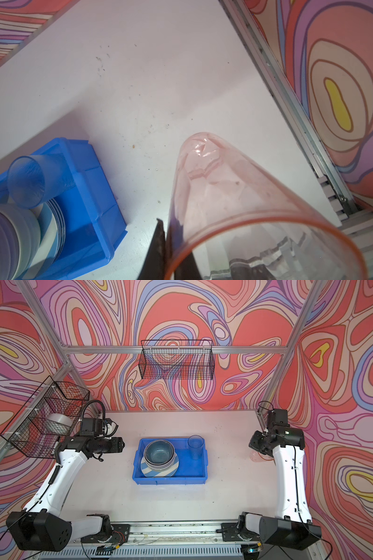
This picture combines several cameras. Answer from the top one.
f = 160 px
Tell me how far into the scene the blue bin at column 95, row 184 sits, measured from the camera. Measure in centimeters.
32.0 cm
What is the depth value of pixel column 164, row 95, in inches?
14.3 in
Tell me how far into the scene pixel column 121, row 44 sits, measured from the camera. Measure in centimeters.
37.1 cm
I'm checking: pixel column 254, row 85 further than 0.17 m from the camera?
yes
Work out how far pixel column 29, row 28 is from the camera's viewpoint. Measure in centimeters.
40.0 cm
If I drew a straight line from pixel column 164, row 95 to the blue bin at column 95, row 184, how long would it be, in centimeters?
23.9 cm
